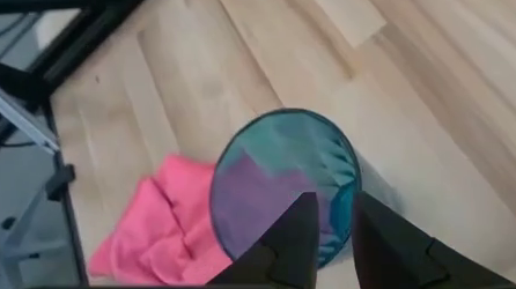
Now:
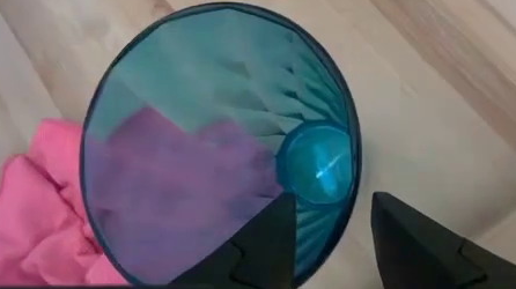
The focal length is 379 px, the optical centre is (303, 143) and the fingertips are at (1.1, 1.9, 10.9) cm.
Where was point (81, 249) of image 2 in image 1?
[181, 253]
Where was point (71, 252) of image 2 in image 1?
[174, 254]
